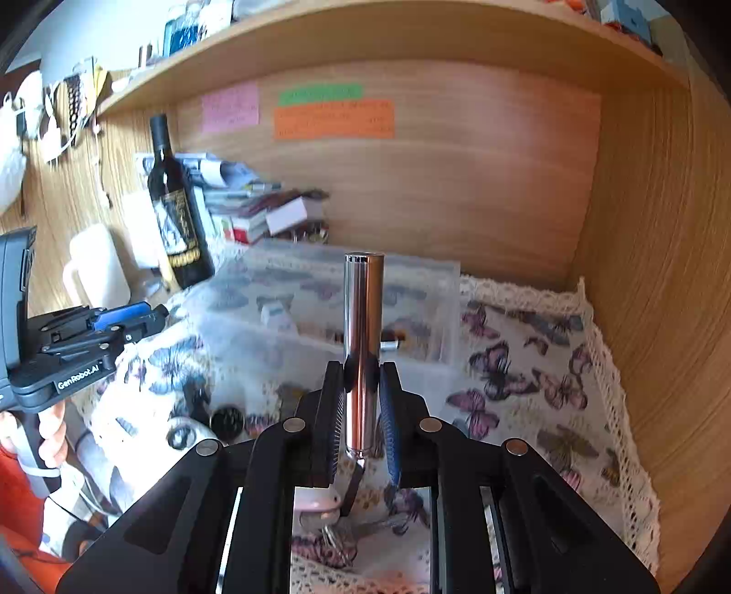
Quick check: width of the shiny silver metal tube at pixel (364, 269)? Answer in mm. Number only.
14

depth from camera for the shiny silver metal tube at pixel (364, 269)
Answer in mm. Number only.
106

